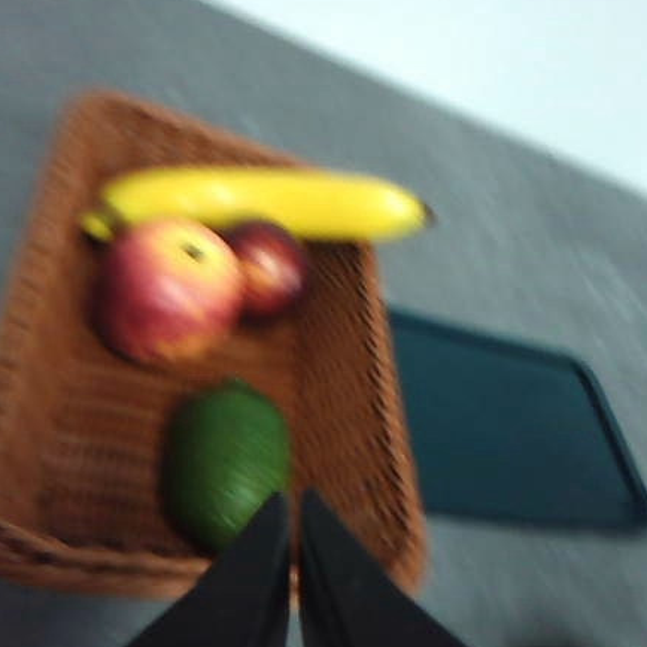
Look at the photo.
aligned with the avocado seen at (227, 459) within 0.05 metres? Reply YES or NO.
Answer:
NO
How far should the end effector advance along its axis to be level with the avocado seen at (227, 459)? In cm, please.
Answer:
14.8 centimetres
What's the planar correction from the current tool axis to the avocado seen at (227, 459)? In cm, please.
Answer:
left: 3.0 centimetres; down: 7.4 centimetres
